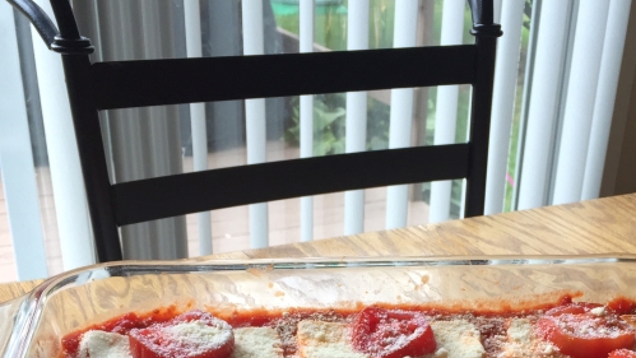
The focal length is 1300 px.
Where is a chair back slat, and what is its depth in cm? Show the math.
Location: (275, 75)
Opposite edges: (96, 87), (474, 64)
Span in the image = √((474 - 96)² + (87 - 64)²) = 379 px
Physical span ≈ 30.0 cm
Distance from the camera = focal length × physical span / span in the image = 1300 × 30.0 / 379 = 102.9 cm
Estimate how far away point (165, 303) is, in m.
0.85
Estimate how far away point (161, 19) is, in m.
1.25
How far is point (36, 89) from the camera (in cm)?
126.1
